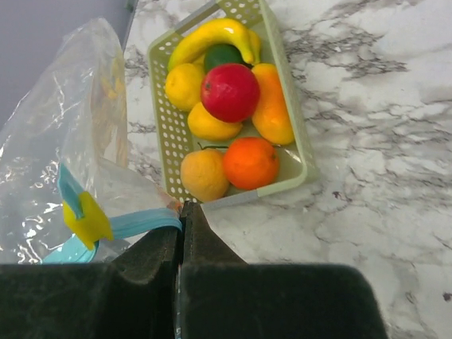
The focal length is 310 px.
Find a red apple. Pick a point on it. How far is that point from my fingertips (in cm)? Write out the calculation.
Where the fingertips would meet: pixel (187, 209), depth: about 14.9 cm
Red apple: pixel (230, 87), depth: about 38.0 cm
Forward = object depth - fingertip depth = 38.0 - 14.9 = 23.1 cm
Right of the fingertips: about 4.3 cm
Down from the fingertips: about -11.9 cm
Total distance = sqrt(forward^2 + right^2 + down^2) = sqrt(23.1^2 + 4.3^2 + (-11.9)^2) = 26.3 cm
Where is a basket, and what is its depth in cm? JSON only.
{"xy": [242, 3], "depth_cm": 45.8}
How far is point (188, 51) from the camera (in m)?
0.492
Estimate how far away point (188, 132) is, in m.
0.543
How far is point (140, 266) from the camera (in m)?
0.075
